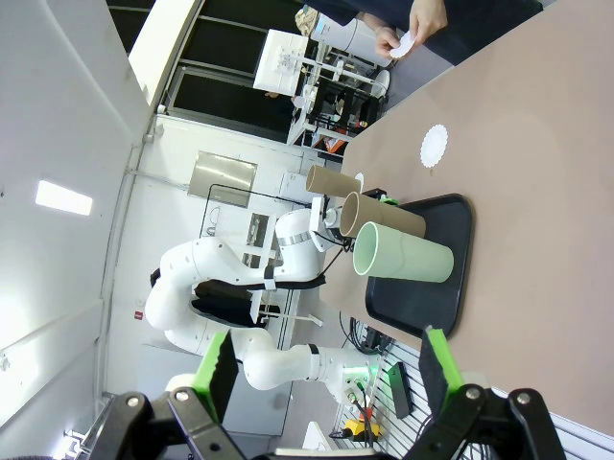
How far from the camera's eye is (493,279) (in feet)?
1.52

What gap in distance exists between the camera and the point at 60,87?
6.104 ft

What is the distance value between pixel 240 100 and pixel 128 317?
3332 millimetres

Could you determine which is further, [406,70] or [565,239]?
[406,70]

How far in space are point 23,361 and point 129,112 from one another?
111.58 inches

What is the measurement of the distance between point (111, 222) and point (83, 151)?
1.31m

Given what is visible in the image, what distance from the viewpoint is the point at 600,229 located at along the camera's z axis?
29.8 centimetres

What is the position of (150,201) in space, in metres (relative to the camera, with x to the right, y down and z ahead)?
(-2.026, -0.458, 4.100)

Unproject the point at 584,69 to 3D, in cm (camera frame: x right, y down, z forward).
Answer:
(37.8, -23.0, 32.1)

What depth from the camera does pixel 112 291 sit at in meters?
3.89

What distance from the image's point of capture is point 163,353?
3.79 meters

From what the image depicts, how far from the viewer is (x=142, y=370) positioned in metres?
3.71

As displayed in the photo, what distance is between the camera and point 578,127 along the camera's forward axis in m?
0.34

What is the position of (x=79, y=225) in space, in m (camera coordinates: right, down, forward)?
(-2.176, -0.112, 2.783)

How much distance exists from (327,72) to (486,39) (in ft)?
9.75

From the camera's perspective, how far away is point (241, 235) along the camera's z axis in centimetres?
434.9

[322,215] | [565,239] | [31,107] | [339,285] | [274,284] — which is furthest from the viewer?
[31,107]

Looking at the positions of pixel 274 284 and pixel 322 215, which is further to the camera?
pixel 274 284

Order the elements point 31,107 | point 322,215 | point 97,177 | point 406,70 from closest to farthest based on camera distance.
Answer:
point 322,215
point 31,107
point 406,70
point 97,177

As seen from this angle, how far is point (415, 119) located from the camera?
0.79 meters

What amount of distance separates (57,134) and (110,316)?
8.673ft

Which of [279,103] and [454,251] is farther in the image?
[279,103]

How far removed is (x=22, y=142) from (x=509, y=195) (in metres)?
2.45
